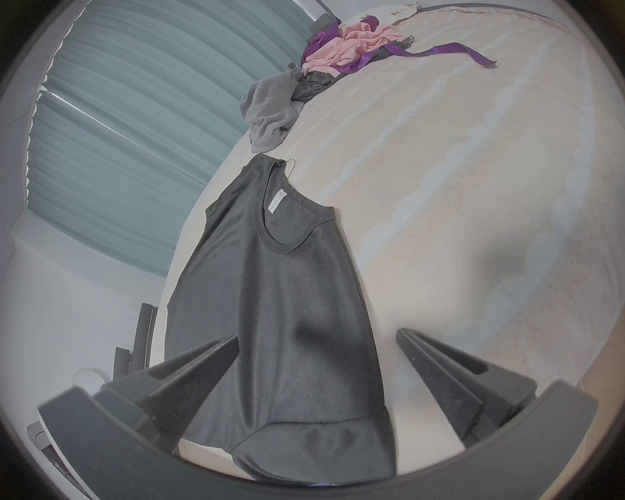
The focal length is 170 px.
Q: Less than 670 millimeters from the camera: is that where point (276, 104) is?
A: Yep.
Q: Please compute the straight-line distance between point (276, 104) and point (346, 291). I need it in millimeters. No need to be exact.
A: 425
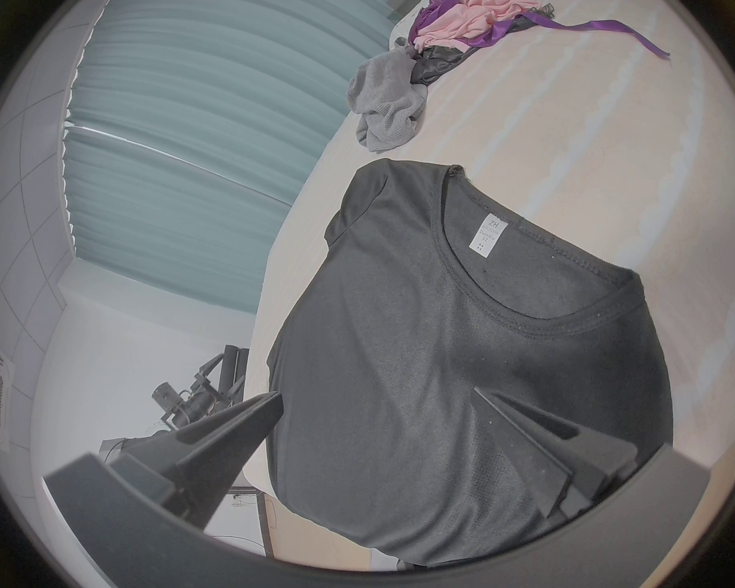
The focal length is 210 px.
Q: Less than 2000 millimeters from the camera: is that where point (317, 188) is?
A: Yep.
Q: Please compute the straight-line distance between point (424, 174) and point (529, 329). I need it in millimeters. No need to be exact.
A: 194
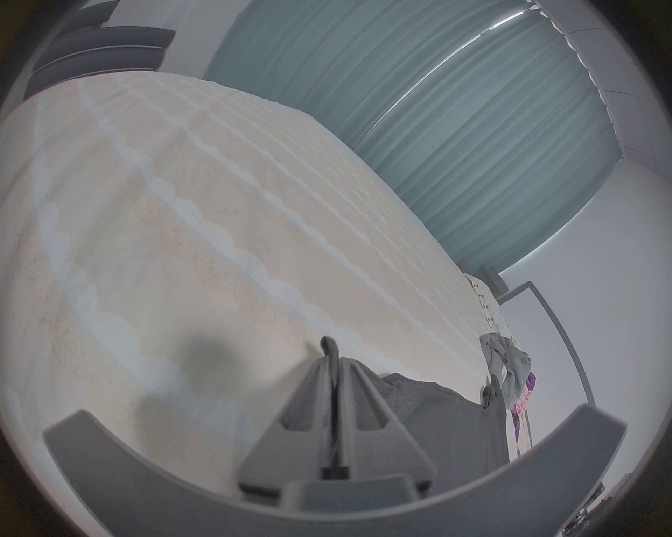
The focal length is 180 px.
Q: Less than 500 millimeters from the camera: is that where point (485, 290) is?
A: Nope.
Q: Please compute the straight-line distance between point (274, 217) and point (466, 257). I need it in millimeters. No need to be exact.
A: 1908
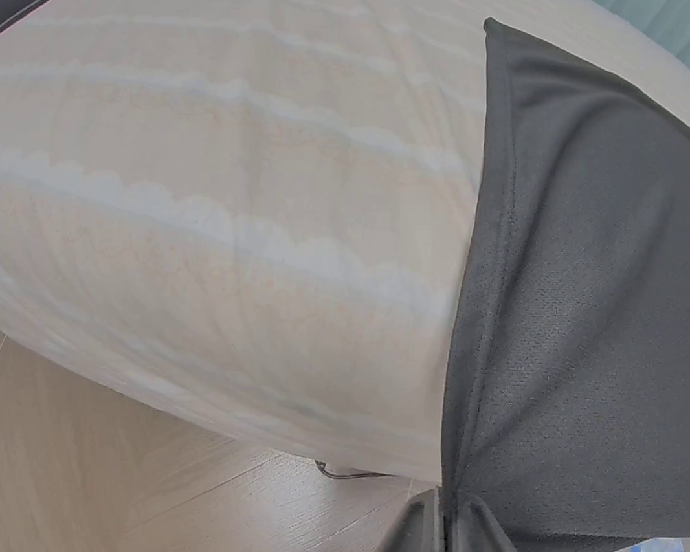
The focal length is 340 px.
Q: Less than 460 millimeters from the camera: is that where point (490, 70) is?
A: Yep.
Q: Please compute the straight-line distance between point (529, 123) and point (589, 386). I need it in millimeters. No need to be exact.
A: 154
